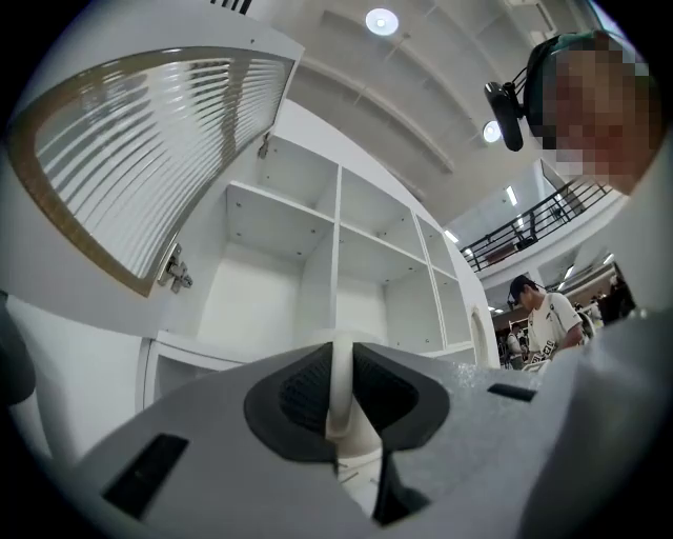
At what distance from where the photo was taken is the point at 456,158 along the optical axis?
3.32 metres

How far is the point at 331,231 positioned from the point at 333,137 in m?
1.48

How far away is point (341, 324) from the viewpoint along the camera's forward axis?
54.1cm

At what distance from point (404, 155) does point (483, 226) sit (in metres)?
3.15

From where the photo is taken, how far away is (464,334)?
0.56 meters

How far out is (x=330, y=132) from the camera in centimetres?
132.4

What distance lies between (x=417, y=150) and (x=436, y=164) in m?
0.73

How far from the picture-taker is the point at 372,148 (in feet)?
11.93

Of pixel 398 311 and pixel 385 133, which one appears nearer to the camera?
pixel 398 311

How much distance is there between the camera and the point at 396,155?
368.7 centimetres

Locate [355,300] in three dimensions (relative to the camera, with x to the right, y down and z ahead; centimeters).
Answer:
(7.0, 13.0, 61.5)

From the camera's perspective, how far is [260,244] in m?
0.47

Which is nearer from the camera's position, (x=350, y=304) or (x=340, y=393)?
(x=340, y=393)

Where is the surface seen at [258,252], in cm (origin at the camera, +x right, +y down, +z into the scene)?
(-26.6, -5.2, 49.4)

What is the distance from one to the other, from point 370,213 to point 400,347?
608 mm

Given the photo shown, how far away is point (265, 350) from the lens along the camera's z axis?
39.2cm

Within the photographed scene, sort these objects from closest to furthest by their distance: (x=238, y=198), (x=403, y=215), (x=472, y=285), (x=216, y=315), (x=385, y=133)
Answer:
(x=238, y=198) → (x=216, y=315) → (x=403, y=215) → (x=472, y=285) → (x=385, y=133)

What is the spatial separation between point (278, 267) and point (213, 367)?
375mm

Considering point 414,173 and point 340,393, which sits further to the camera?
point 414,173

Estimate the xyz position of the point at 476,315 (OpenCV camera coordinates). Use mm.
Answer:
(1273, 438, 1152)

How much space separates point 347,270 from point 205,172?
50.7 cm

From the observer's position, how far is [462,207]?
3726 mm

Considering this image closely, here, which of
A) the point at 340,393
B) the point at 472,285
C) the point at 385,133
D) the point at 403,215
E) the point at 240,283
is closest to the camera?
the point at 340,393
